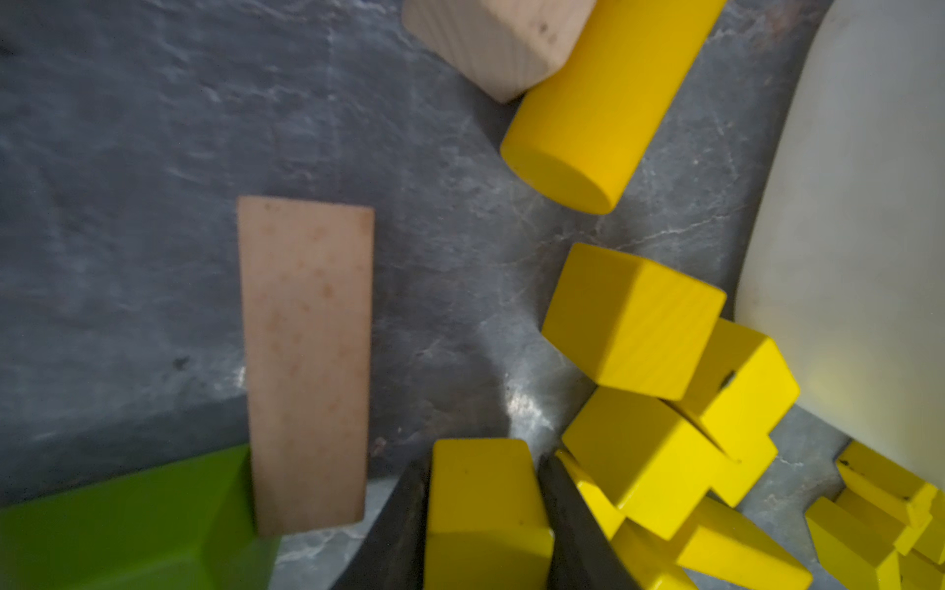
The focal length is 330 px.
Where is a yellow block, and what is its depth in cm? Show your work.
Position in the image: (486, 515)
Edges: (427, 514), (546, 514)
Size in pixels = 546 − 427 = 119 px
Real size ≈ 2.6 cm
Depth = focal length × real size ÷ size in pixels = 330 × 2.6 ÷ 119 = 7.2 cm
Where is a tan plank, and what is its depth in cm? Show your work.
Position in the image: (307, 358)
Edges: (305, 201), (305, 531)
Size in pixels = 531 − 201 = 330 px
Real size ≈ 7.4 cm
Depth = focal length × real size ÷ size in pixels = 330 × 7.4 ÷ 330 = 7.4 cm
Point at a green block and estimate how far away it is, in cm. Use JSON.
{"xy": [127, 525], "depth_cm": 6.6}
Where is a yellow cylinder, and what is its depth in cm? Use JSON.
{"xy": [608, 102], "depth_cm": 6.5}
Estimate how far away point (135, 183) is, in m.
0.068
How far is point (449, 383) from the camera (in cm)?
10.0
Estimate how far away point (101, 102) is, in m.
0.064
